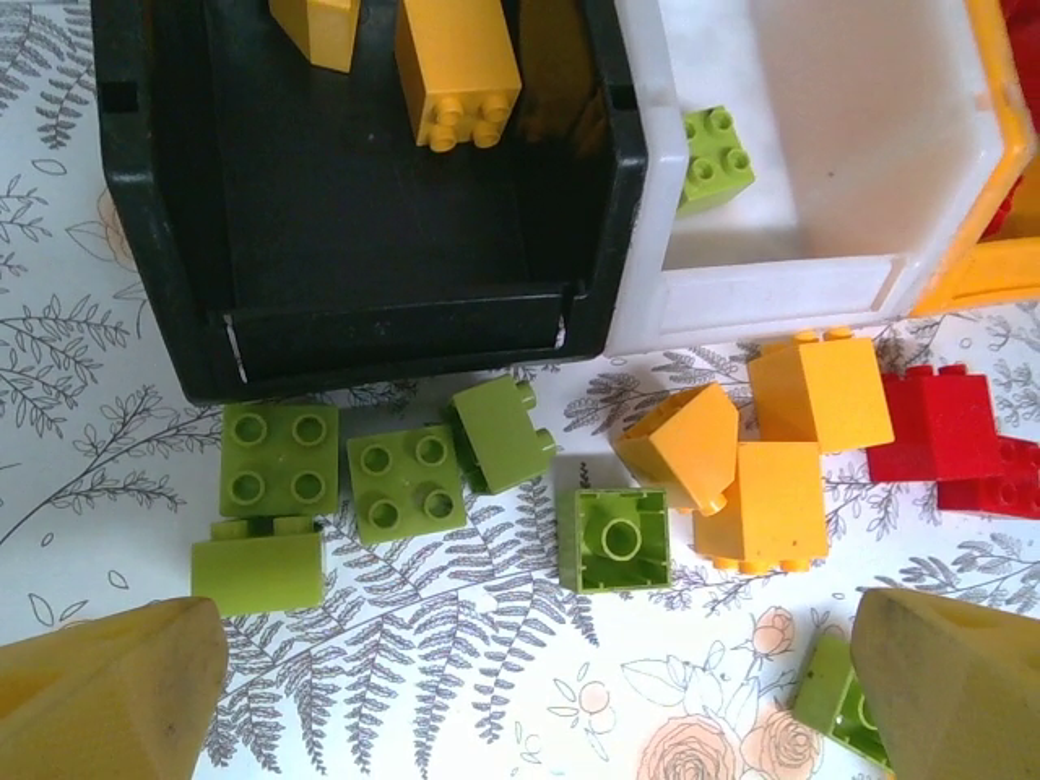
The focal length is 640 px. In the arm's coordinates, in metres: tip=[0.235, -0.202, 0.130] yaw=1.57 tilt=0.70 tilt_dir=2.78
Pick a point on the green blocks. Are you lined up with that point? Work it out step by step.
Green blocks: at (407, 485)
Spot straight below the gripper: (431, 566)
Gap right in the picture ≈ -0.011 m
Gap up in the picture ≈ 0.025 m
Picture right, in the arm's axes = (cos(yaw), sin(yaw)) = (cos(1.57), sin(1.57)) = (0.001, 1.000)
Picture up, in the arm's axes = (-sin(yaw), cos(yaw)) = (-1.000, 0.001)
Move = gap right · picture right + gap up · picture up = -0.011 · (0.001, 1.000) + 0.025 · (-1.000, 0.001) = (-0.025, -0.011) m
New position = tip + move = (0.235, -0.202) + (-0.025, -0.011) = (0.210, -0.213) m
Distance to move = √((-0.025)² + (-0.011)²) = 0.027 m
Lined up (within 0.02 m)? 0.027 ≥ 0.02, so no
